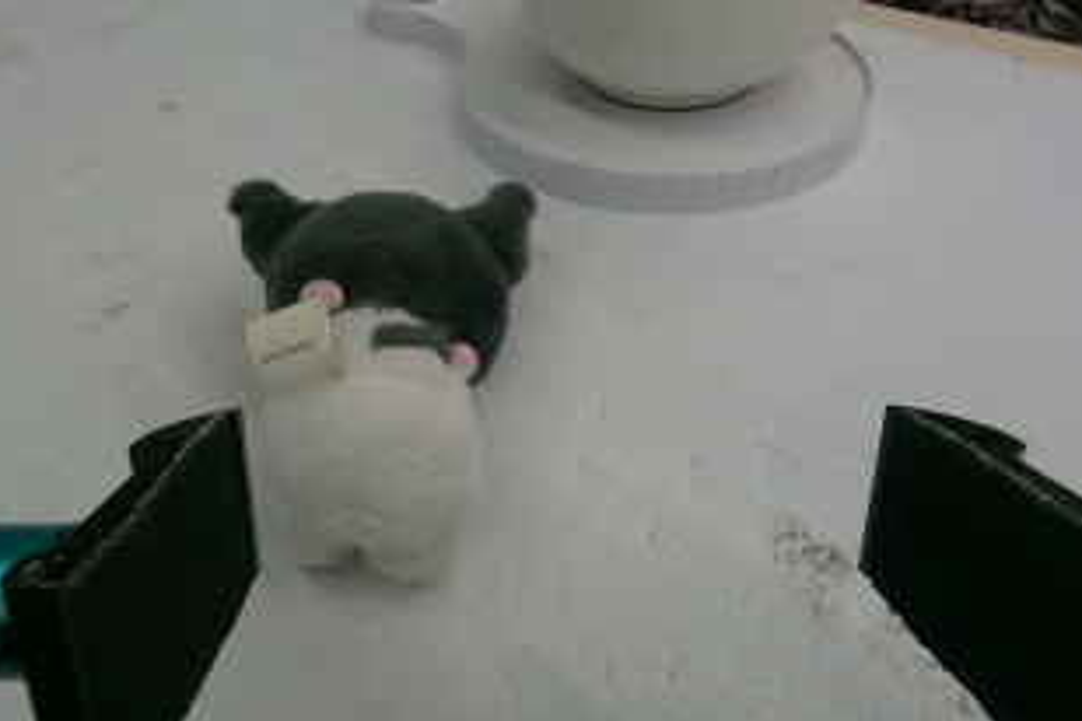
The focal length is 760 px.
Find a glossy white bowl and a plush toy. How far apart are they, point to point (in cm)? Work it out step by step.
Glossy white bowl: pixel (667, 54), depth ≈ 25.9 cm
Plush toy: pixel (411, 267), depth ≈ 17.8 cm
Gap in the image plane ≈ 12.0 cm
Depth gap = 25.9 - 17.8 = 8.1 cm
Distance = √(gap in the image plane² + depth gap²) = √(12.0² + 8.1²) = 14.5 cm
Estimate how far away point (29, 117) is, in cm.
35.0
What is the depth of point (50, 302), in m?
0.254
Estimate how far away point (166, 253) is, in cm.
26.9
